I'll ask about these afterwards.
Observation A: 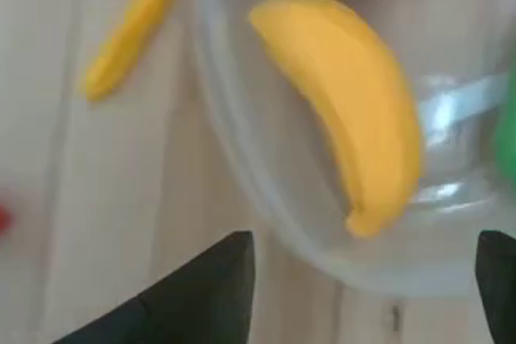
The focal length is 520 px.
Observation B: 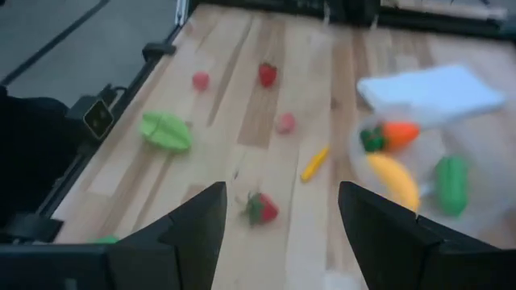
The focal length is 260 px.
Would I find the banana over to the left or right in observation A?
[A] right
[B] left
A
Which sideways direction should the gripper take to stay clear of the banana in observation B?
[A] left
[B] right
A
